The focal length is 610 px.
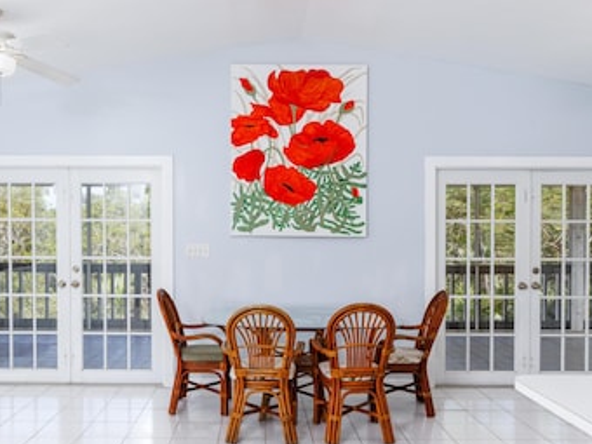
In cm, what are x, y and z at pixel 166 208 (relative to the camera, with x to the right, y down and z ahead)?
(-107, -12, 501)

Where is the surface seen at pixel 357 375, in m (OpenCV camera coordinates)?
(0.38, 0.95, 3.82)

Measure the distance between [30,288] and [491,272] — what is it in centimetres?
393

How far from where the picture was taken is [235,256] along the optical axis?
5032mm

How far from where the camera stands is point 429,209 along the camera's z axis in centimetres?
503

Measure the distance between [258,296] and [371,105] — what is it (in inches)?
72.5

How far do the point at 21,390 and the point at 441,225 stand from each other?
12.3 ft

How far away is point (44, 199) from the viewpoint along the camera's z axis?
518 centimetres

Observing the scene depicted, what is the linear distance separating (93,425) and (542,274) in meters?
3.74

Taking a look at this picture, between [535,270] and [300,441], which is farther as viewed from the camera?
[535,270]

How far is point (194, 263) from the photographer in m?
5.03

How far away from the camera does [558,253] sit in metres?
5.19

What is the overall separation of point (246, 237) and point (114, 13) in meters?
2.01

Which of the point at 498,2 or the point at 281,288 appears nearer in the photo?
the point at 498,2

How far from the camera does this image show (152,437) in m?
3.96

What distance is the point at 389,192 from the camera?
503 centimetres

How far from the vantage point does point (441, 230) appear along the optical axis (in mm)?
5125

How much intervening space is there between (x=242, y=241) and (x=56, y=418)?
1.89m

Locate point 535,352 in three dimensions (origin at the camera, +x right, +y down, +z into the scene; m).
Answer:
(2.03, 1.11, 5.21)

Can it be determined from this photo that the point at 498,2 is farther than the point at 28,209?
No

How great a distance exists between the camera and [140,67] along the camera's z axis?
197 inches
